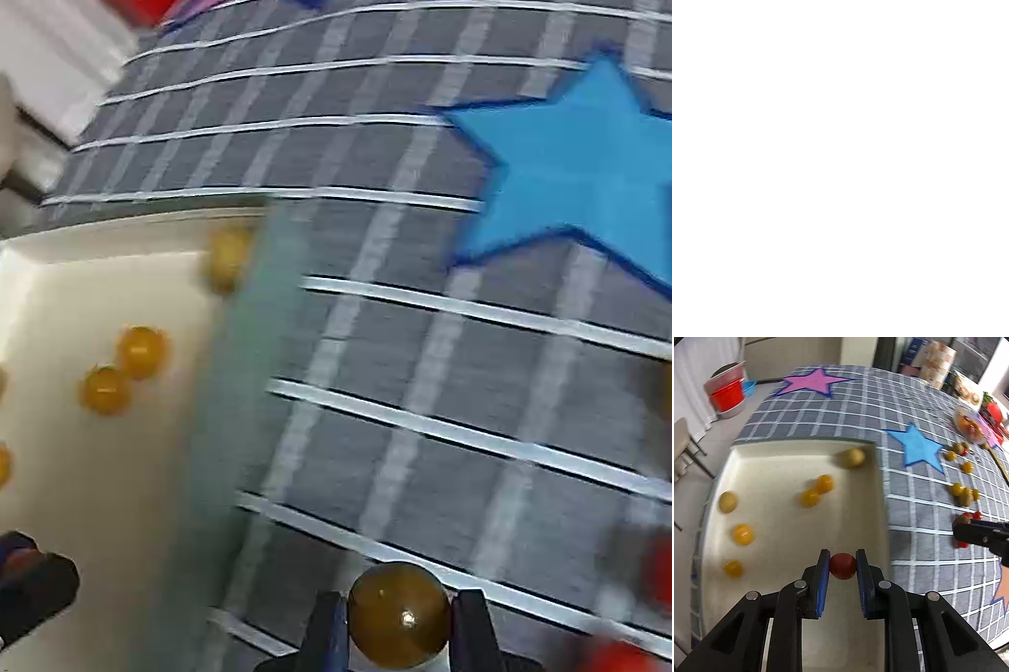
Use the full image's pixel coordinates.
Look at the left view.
<question>Which one's further back, the spot at (x=198, y=584) or the brown-green fruit at (x=399, y=614)?
A. the brown-green fruit at (x=399, y=614) B. the spot at (x=198, y=584)</question>
<answer>B. the spot at (x=198, y=584)</answer>
<question>Determine whether the spot at (x=669, y=617) is positioned at a distance of less than 10 inches from the camera.
A. Yes B. No</question>
<answer>A. Yes</answer>
<question>Tell which is farther away: the spot at (x=221, y=544) or the spot at (x=97, y=224).
A. the spot at (x=221, y=544) B. the spot at (x=97, y=224)</question>
<answer>B. the spot at (x=97, y=224)</answer>
<question>So how far away from us is the spot at (x=456, y=93) in this picture?
A. 15 inches B. 24 inches C. 38 inches D. 10 inches</question>
<answer>D. 10 inches</answer>
<question>what is distance of the spot at (x=84, y=88) to the camera
A. 61 inches B. 22 inches C. 37 inches D. 101 inches</question>
<answer>A. 61 inches</answer>
